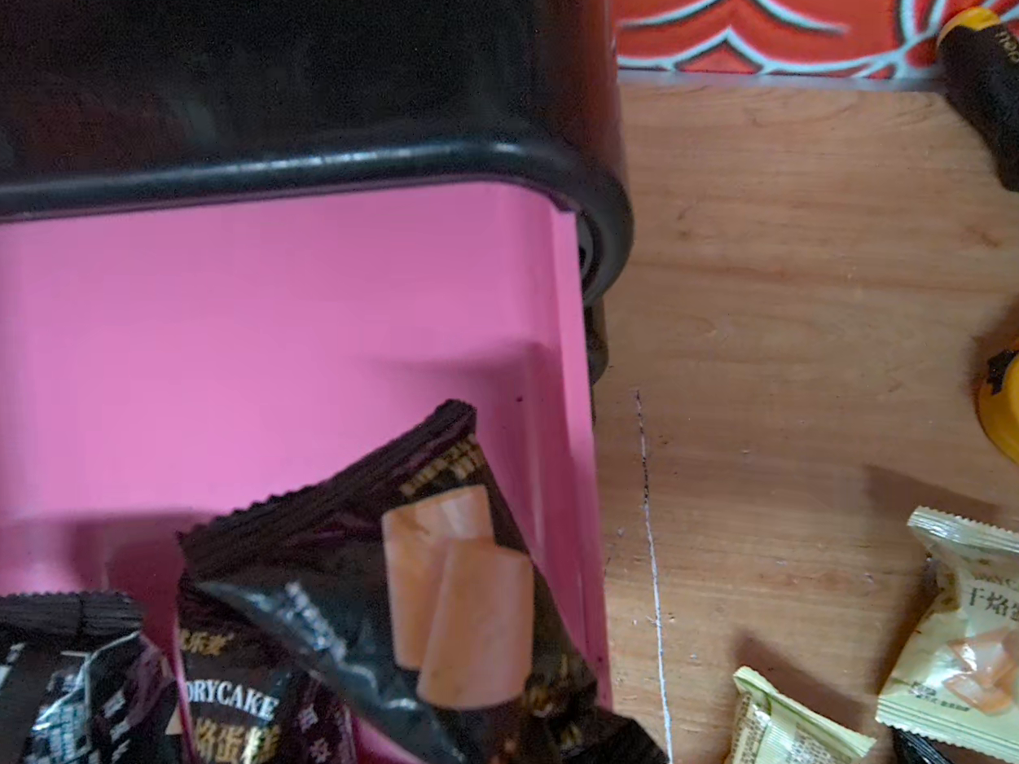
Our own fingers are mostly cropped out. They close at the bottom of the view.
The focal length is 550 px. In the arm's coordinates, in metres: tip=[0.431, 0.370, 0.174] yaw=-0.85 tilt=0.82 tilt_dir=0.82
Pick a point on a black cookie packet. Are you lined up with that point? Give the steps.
Black cookie packet: at (273, 723)
Going straight down, the gripper lands at: (508, 751)
Gap right in the image ≈ -0.054 m
Gap up in the image ≈ 0.001 m
Image right, in the arm's axes = (cos(yaw), sin(yaw)) = (cos(-0.85), sin(-0.85)) = (0.660, -0.751)
Image up, in the arm's axes = (-sin(yaw), cos(yaw)) = (0.751, 0.660)
Move = gap right × image right + gap up × image up = -0.054 × (0.660, -0.751) + 0.001 × (0.751, 0.660) = (-0.035, 0.041) m
New position = tip + move = (0.431, 0.370) + (-0.035, 0.041) = (0.396, 0.411) m
Distance to move = √((-0.035)² + 0.041²) = 0.054 m
Lined up (within 0.02 m)? 0.054 ≥ 0.02, so no
